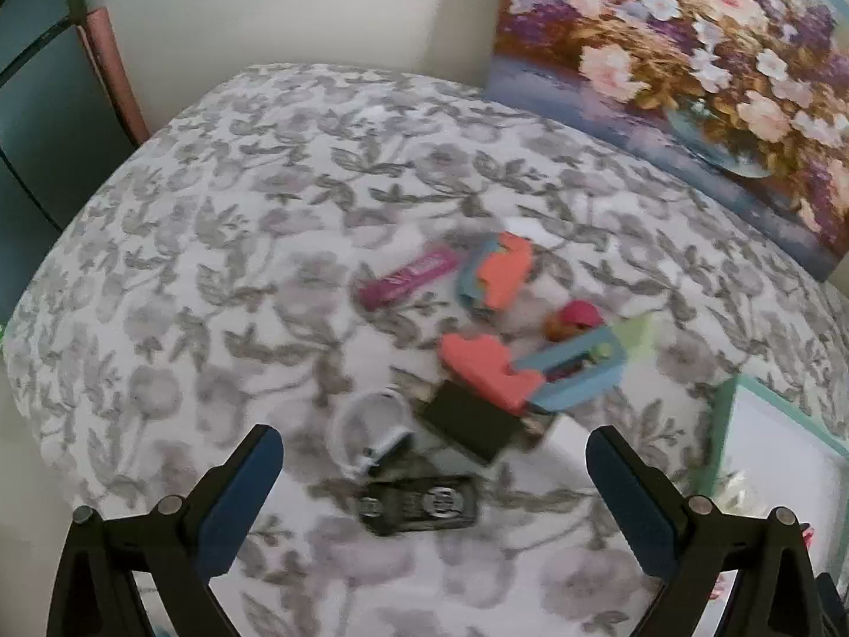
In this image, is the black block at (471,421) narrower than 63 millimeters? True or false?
True.

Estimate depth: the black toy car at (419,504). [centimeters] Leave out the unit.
18.2

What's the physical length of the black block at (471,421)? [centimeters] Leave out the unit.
5.0

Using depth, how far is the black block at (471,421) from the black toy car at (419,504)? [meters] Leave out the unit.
0.056

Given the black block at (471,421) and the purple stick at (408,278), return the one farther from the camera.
purple stick

